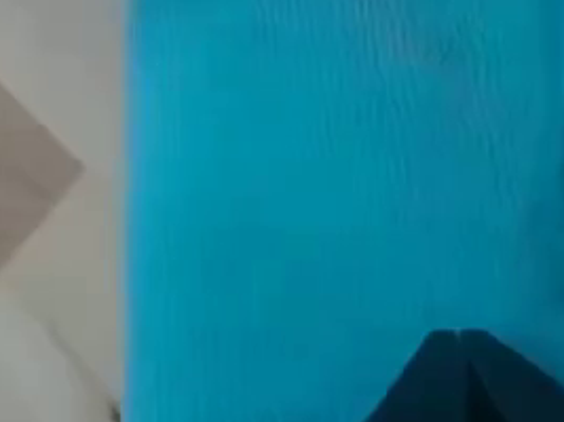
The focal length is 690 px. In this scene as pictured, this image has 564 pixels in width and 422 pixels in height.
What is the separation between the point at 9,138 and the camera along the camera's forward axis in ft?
0.595

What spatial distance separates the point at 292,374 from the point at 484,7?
86 mm

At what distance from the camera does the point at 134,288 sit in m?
0.155

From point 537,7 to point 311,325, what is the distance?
8.0cm

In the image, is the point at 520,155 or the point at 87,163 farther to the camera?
the point at 87,163

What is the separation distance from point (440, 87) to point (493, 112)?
0.013 m

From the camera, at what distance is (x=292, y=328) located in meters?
0.138

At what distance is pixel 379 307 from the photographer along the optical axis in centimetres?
13.2

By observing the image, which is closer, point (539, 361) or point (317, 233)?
point (539, 361)

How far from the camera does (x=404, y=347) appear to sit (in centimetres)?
12.7

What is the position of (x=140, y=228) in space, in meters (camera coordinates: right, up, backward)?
(-0.030, -0.004, -0.158)

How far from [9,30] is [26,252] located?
0.204 ft

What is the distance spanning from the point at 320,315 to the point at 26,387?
6.9 centimetres

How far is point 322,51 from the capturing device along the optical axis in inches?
6.00

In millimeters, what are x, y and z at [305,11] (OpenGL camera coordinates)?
(6, 45, -157)

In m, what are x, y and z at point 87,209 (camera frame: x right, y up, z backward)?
(-0.044, 0.000, -0.166)

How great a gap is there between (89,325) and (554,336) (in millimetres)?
99

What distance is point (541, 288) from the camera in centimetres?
12.0

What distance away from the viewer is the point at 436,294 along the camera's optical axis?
0.419 feet

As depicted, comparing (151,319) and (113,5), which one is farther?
(113,5)

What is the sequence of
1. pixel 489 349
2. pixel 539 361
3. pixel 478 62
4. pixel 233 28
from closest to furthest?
1. pixel 489 349
2. pixel 539 361
3. pixel 478 62
4. pixel 233 28

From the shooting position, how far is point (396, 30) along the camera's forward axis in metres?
0.147

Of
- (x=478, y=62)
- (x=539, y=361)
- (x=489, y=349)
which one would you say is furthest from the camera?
(x=478, y=62)
